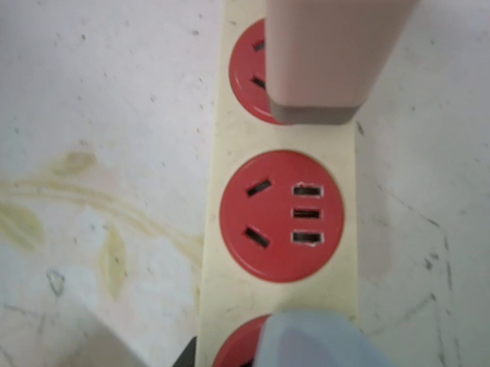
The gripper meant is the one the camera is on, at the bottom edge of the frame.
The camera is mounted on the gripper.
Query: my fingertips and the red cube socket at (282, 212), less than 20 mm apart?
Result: No
